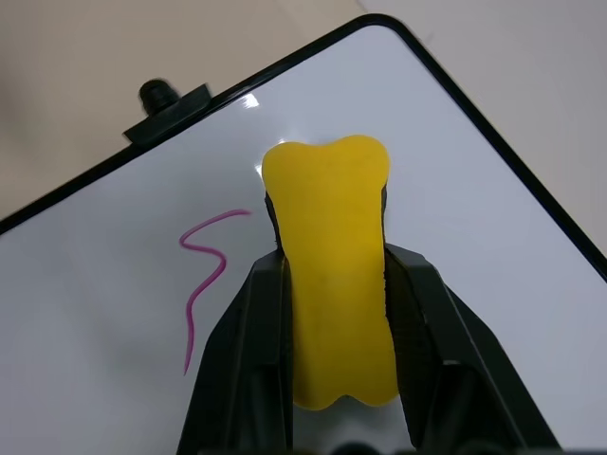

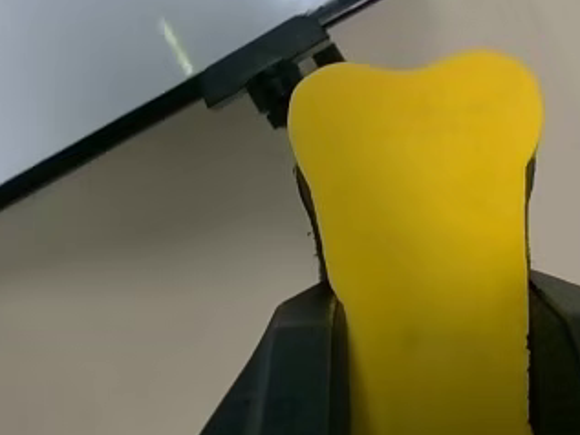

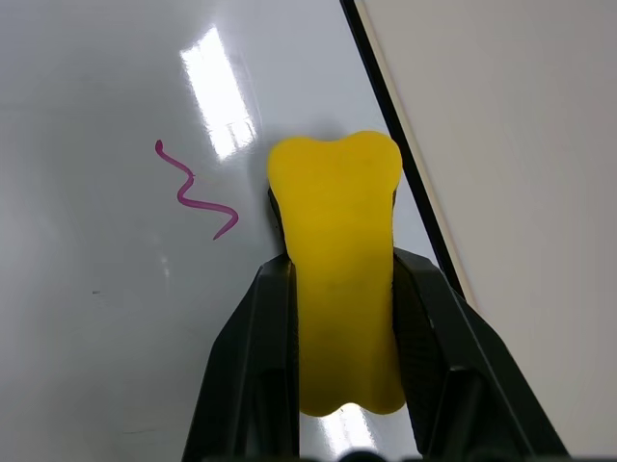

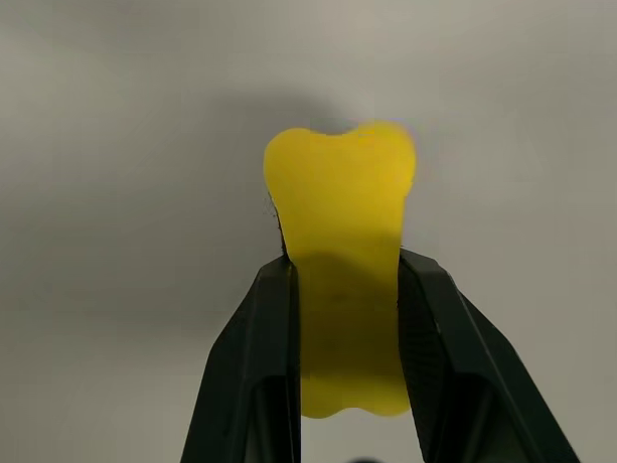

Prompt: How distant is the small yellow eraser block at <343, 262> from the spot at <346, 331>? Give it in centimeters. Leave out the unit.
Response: 1.5

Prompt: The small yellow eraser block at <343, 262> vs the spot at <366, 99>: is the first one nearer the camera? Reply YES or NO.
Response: YES.

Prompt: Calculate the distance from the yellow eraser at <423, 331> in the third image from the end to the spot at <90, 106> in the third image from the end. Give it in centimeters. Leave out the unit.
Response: 12.3

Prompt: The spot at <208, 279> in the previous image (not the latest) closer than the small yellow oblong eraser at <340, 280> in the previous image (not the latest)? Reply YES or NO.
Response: NO.

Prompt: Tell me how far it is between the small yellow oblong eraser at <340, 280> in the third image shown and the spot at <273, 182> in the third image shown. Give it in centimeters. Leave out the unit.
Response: 2.9

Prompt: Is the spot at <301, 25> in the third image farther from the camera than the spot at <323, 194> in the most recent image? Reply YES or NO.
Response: YES.

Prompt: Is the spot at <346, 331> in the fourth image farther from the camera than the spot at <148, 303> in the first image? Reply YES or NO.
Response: NO.

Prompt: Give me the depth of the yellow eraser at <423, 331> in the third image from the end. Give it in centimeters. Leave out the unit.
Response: 8.4

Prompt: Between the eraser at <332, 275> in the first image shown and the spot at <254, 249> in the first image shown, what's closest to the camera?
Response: eraser at <332, 275> in the first image shown

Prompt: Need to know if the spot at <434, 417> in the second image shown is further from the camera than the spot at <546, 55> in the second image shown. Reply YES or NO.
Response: NO.

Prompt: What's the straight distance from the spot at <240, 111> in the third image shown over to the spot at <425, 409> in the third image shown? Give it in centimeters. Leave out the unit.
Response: 9.4

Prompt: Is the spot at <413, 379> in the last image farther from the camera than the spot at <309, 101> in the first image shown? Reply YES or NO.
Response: NO.

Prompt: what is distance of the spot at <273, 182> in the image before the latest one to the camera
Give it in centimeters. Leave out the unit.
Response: 9.3

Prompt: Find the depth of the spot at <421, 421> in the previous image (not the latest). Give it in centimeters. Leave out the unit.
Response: 7.2

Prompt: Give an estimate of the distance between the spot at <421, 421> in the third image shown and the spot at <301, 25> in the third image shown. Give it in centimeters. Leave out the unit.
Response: 11.5

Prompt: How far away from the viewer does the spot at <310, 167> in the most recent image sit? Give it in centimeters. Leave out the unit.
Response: 8.5

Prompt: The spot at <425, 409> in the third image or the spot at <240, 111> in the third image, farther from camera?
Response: spot at <240, 111> in the third image

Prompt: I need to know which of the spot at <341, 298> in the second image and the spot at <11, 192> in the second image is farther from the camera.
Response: spot at <11, 192> in the second image

